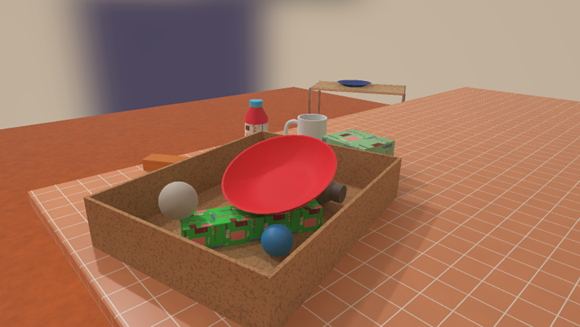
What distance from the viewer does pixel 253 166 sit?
0.623 metres

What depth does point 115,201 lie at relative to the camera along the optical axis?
53.7cm

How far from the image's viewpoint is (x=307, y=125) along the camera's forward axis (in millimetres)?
852

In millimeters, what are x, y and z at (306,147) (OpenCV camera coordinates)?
(26, -25, 619)

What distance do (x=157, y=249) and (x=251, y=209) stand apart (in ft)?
0.476

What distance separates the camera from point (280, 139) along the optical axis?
634 millimetres

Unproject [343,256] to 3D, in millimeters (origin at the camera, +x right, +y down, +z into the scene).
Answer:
(71, 124, 516)

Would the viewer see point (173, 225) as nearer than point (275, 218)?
No

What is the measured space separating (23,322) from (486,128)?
6.087ft

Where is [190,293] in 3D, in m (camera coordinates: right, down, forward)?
(-0.112, 0.147, 0.429)

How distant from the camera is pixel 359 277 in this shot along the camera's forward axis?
0.479 metres

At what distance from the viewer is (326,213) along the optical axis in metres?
0.627

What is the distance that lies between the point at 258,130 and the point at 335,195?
32.8 cm

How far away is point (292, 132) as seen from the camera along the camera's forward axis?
3.544 ft

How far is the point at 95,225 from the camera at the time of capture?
0.504 meters

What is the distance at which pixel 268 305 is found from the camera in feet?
1.195

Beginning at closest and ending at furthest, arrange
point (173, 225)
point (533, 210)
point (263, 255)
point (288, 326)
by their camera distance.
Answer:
point (288, 326)
point (263, 255)
point (173, 225)
point (533, 210)

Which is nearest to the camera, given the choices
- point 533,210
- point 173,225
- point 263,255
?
point 263,255

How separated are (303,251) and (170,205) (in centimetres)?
19.4

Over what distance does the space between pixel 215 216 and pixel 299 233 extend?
0.125 m

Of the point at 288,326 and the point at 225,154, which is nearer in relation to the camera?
the point at 288,326

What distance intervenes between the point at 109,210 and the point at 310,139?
0.309 metres
